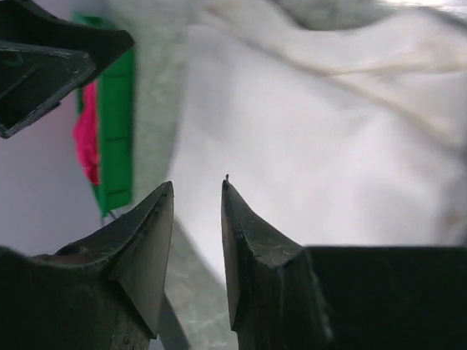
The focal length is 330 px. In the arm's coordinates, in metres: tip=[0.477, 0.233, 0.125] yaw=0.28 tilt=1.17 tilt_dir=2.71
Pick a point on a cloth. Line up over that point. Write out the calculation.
Cloth: pixel (336, 129)
Going straight down, the gripper lands at: (358, 158)
Offset right in the picture: about -0.019 m
Offset up in the picture: about 0.015 m
Picture right, in the arm's axes = (cos(yaw), sin(yaw)) = (cos(0.28), sin(0.28)) = (0.961, 0.276)
Picture up, in the arm's axes = (-sin(yaw), cos(yaw)) = (-0.276, 0.961)
Move = offset right * picture right + offset up * picture up = -0.019 * (0.961, 0.276) + 0.015 * (-0.276, 0.961) = (-0.022, 0.009) m
Target = tip + move = (0.477, 0.233) + (-0.022, 0.009) = (0.455, 0.242) m
Distance to move = sqrt((-0.022)^2 + 0.009^2) = 0.024 m
Lined up before the move (within 0.02 m)? 0.024 >= 0.02, so no
